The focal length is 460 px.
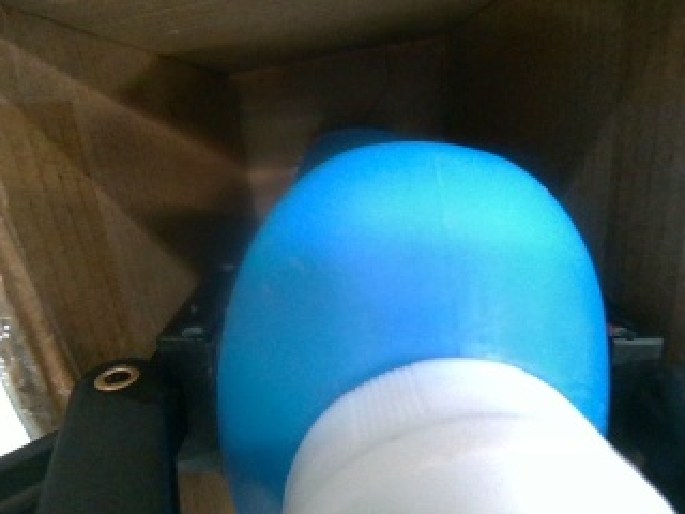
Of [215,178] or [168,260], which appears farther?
[215,178]

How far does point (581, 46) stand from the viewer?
92mm

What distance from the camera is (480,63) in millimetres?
152

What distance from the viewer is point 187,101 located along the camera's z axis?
13.8 cm

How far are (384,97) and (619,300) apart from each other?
14.8 cm

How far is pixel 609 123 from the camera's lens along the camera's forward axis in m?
0.086

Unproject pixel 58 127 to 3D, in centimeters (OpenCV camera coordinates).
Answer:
(-4.5, -2.1, 7.3)

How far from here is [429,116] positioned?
8.14 inches

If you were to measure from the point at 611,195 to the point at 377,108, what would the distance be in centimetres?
13.5

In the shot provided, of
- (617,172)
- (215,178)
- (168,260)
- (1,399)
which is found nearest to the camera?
(617,172)

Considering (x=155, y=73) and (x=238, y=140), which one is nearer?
(x=155, y=73)

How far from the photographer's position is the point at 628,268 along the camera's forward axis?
0.260 ft

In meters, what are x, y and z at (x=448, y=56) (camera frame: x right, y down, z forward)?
(0.044, -0.083, 0.192)

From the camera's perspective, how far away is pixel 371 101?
0.205 m

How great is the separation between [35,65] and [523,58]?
0.109m

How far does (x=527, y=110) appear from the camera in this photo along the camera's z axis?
0.391 feet

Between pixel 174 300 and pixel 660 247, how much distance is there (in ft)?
0.319
